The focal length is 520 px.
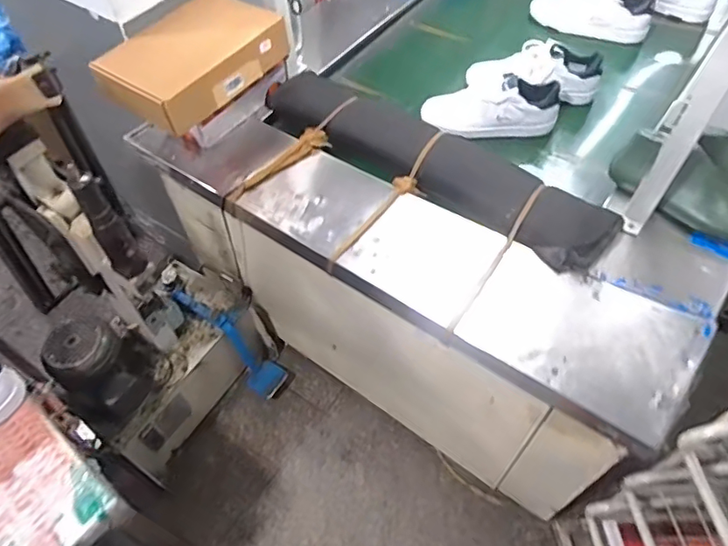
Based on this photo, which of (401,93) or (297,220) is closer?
(297,220)

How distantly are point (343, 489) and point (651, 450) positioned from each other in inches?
34.43

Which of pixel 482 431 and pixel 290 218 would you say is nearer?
pixel 290 218

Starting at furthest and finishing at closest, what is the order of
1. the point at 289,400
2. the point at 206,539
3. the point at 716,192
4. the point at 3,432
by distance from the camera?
1. the point at 289,400
2. the point at 206,539
3. the point at 716,192
4. the point at 3,432

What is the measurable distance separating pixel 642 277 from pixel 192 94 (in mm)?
937

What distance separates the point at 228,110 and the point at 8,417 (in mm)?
801

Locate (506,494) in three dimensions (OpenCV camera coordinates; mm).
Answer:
(355, 560, 1358)

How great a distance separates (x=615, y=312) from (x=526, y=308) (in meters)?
0.141

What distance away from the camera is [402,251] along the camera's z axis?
102.8 cm

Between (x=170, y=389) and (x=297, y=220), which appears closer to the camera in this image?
(x=297, y=220)

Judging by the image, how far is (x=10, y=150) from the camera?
3.022 ft

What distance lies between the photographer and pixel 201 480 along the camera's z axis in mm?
1440

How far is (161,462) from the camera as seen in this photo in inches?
55.38

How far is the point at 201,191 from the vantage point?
120.3 cm

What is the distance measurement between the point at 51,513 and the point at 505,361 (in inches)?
28.56

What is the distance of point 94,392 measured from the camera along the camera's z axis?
46.92 inches

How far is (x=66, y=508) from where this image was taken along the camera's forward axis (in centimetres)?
72.7

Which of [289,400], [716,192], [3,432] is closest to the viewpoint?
[3,432]

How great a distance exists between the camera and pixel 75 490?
74.2 centimetres

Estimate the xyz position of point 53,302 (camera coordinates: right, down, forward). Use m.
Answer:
(-0.779, 0.074, 1.252)

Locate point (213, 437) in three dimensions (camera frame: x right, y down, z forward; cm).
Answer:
(-44.4, 48.1, 150.2)

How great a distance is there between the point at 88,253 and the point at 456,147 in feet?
2.603

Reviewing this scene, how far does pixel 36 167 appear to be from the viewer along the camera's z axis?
0.965 meters
